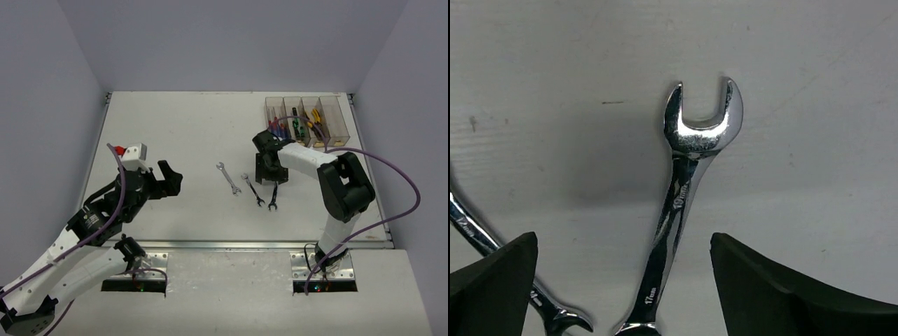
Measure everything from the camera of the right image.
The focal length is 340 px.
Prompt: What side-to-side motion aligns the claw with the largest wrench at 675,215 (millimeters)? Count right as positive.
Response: 28

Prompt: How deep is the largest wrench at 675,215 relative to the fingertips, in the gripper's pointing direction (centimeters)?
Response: 3.0

